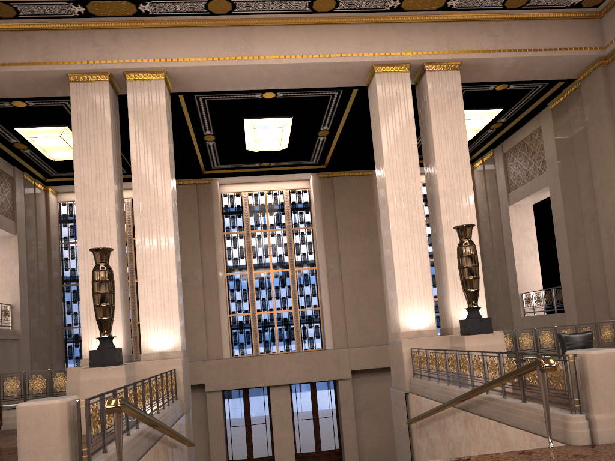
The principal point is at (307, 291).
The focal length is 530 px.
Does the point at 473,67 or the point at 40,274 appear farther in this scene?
the point at 40,274

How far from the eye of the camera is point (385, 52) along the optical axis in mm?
10282

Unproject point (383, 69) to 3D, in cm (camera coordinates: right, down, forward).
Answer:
(150, -436, 1042)

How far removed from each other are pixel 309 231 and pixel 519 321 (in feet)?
23.2

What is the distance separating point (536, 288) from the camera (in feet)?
50.3

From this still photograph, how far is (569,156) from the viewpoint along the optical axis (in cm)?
1239

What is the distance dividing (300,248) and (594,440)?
43.6 feet

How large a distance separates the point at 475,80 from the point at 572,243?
4.48 m

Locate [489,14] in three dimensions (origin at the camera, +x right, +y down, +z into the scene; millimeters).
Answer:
(3610, -5509, 10513)

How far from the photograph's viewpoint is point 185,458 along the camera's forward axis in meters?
8.80

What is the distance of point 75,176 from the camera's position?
380 inches

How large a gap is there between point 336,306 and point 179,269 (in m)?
7.50

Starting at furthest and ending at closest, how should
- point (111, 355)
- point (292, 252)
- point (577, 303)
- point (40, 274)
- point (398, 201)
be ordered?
point (292, 252) → point (40, 274) → point (577, 303) → point (398, 201) → point (111, 355)

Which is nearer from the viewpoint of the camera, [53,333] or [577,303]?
[577,303]

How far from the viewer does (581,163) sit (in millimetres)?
11950

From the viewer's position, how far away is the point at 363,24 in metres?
10.3

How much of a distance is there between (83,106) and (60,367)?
9.06 meters

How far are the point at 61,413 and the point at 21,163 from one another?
40.8ft

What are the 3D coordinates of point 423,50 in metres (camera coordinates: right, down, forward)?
(2.28, -4.73, 10.37)

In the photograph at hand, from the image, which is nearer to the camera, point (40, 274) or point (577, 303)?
point (577, 303)

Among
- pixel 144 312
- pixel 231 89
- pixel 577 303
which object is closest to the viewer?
pixel 144 312

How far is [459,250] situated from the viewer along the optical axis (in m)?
8.87

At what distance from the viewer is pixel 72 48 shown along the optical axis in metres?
9.69
